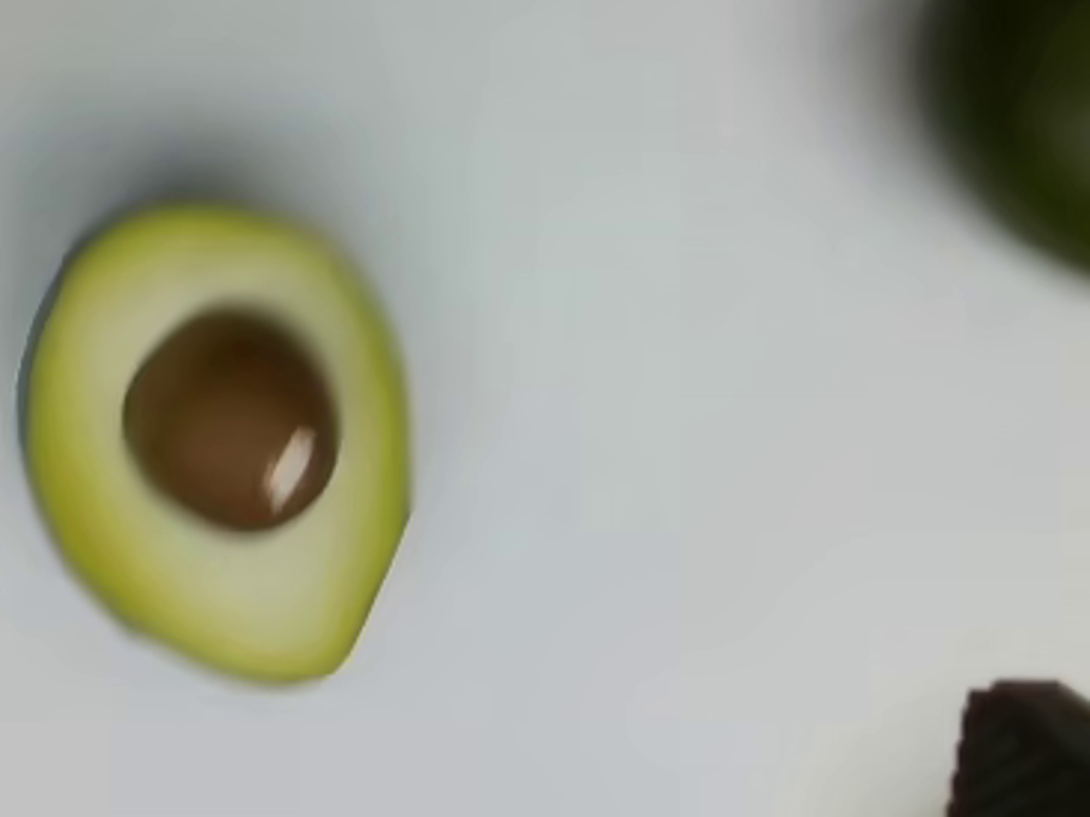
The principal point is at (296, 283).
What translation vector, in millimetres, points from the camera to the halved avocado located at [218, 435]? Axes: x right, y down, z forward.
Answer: -13, 24, 284
